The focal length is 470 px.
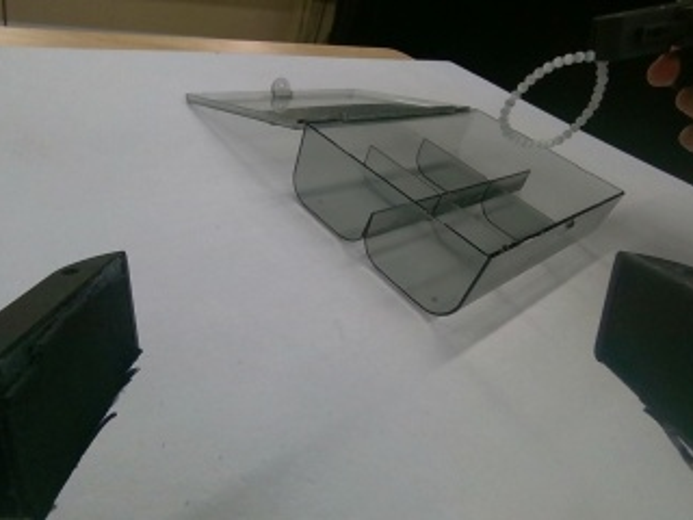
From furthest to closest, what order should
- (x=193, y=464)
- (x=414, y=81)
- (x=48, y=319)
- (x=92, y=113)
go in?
1. (x=414, y=81)
2. (x=92, y=113)
3. (x=193, y=464)
4. (x=48, y=319)

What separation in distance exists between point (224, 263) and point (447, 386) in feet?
0.360

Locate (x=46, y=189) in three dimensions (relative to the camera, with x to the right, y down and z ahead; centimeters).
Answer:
(-14.1, -3.3, 21.0)

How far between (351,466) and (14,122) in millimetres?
252

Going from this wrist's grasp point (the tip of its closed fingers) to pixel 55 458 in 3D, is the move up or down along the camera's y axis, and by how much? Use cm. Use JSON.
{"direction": "down", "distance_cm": 2.1}

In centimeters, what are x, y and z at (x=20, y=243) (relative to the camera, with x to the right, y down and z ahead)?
(-13.2, -0.7, 18.0)

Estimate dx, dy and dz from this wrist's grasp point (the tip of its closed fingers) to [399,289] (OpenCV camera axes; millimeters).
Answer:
(23, 8, 122)

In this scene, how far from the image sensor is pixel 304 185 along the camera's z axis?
0.264 meters

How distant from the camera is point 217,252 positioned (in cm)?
21.4

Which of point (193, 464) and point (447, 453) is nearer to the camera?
point (193, 464)

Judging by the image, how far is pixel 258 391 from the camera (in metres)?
0.164

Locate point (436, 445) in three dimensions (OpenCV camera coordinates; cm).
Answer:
(3.2, 6.6, 17.0)

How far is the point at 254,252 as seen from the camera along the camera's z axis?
8.75 inches

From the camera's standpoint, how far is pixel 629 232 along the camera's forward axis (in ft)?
1.258

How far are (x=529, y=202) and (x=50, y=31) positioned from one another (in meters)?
0.444

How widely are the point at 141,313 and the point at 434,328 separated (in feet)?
0.420

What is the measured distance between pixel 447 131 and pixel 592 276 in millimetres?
142

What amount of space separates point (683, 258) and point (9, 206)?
442mm

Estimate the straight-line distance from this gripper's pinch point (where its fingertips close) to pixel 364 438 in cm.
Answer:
7.5

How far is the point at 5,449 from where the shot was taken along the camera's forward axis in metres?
0.055

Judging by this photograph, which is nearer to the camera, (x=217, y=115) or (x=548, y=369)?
(x=548, y=369)

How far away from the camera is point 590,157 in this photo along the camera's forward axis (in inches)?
20.30

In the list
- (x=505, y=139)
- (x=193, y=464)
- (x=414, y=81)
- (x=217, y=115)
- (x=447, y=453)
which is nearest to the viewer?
(x=193, y=464)

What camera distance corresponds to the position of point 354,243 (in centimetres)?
25.5

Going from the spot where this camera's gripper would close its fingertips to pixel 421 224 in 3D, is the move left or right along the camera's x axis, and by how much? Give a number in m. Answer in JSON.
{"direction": "right", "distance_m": 0.031}

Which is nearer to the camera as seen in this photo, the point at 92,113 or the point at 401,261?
the point at 401,261

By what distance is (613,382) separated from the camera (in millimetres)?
230
